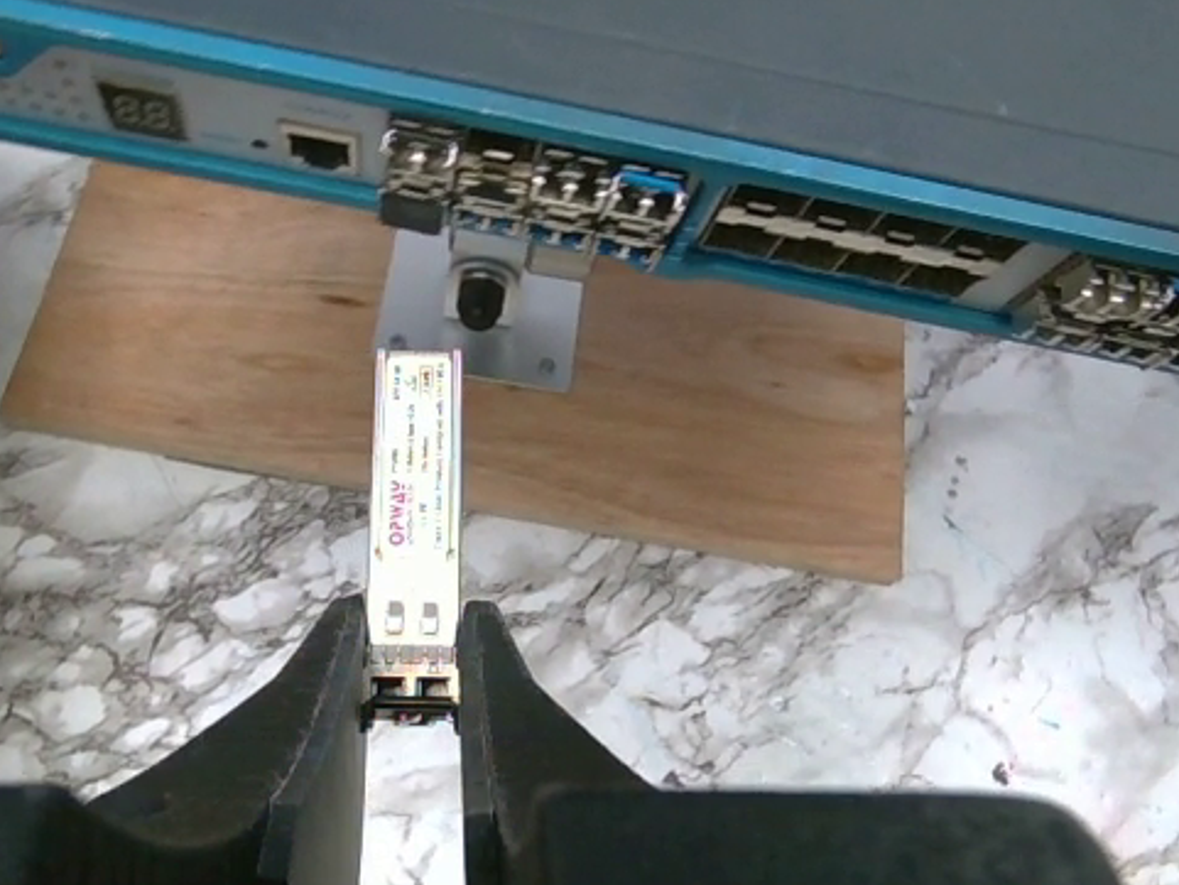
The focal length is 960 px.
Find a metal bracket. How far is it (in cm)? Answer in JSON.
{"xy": [528, 354], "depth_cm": 48.1}
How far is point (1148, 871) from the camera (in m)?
0.42
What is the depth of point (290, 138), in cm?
19.2
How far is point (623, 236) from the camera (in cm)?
18.9
